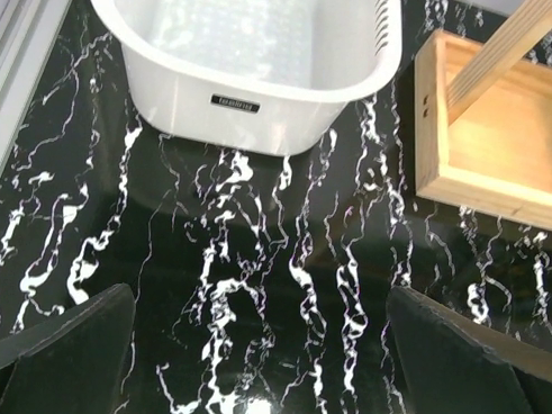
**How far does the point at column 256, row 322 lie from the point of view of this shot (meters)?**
Depth: 0.436 meters.

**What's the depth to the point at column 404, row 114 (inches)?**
Around 24.0 inches.

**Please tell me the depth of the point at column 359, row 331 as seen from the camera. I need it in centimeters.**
It's roughly 46.0 centimeters from the lens.

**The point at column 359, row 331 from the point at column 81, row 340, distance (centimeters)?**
About 39.6 centimeters, straight-line.

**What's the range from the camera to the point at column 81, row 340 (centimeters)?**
Roughly 10.1 centimeters.

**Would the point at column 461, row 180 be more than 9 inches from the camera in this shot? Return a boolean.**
true

